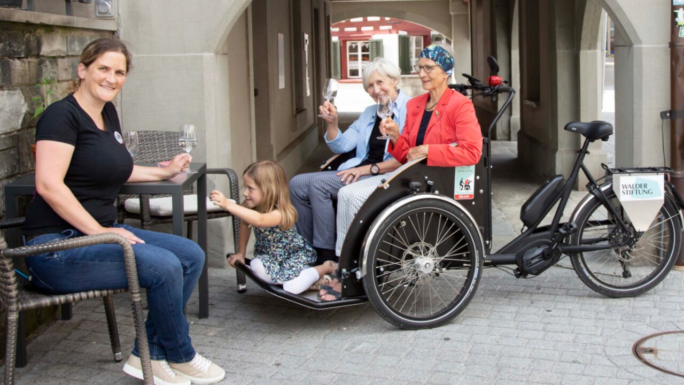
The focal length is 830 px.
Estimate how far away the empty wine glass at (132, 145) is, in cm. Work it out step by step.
Edge pixels: (130, 131), (134, 157)
Actual span ≈ 12.8 cm
Apparent span = sqrt((134 - 130)^2 + (157 - 131)^2) = 26 px
Distance = focal length * actual span / apparent span = 830 * 12.8 / 26 = 408.6 cm
